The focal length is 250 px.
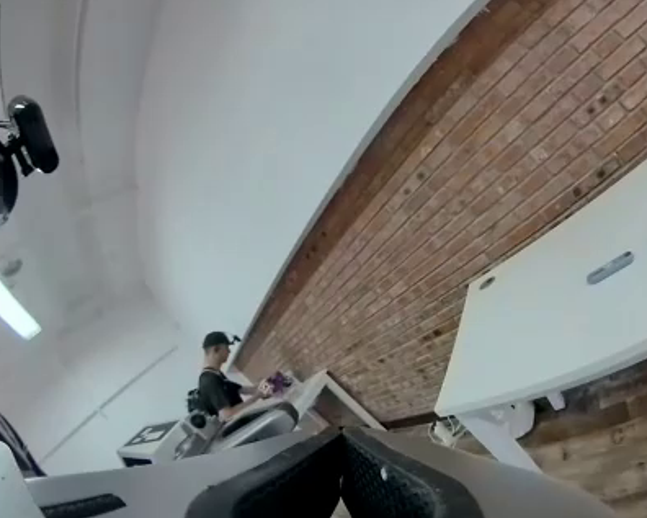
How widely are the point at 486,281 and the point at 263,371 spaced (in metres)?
2.362

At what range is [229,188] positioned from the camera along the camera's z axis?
1.274 m

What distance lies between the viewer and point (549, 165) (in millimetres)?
595

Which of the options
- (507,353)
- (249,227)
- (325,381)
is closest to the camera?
(507,353)

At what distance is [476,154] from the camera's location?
0.722 meters

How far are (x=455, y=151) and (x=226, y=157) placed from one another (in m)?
1.023

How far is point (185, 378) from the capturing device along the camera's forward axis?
2653mm

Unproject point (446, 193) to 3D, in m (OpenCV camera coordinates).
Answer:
(0.434, -0.245, 0.828)

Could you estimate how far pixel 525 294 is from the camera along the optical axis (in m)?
0.496

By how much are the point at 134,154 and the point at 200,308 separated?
4.798 feet

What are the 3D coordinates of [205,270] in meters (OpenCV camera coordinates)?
(-0.906, 0.066, 1.804)

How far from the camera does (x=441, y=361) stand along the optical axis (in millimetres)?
1115

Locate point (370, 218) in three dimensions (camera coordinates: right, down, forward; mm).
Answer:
(196, -176, 1044)

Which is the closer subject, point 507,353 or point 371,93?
point 507,353

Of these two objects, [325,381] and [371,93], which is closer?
[371,93]

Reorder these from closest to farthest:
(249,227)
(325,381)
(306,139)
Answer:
(306,139) → (249,227) → (325,381)

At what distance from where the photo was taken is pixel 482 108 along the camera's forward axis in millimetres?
656

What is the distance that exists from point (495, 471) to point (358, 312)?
1279 mm

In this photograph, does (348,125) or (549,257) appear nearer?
(549,257)

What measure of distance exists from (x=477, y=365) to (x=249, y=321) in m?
1.612

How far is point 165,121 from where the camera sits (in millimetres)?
1357

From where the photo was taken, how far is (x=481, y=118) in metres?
0.670

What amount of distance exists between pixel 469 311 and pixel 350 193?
662 millimetres
